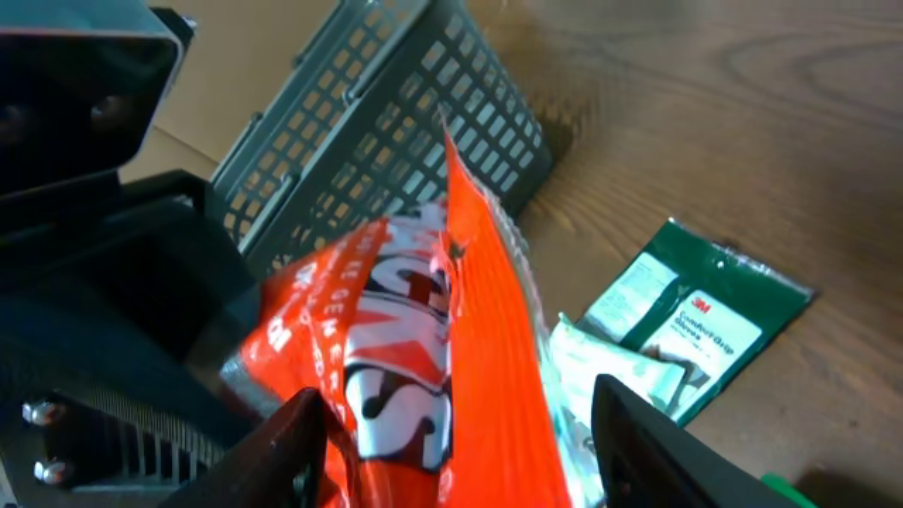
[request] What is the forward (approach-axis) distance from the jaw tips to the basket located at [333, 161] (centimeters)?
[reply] ~34.5 centimeters
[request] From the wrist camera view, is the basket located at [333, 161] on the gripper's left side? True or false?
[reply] True
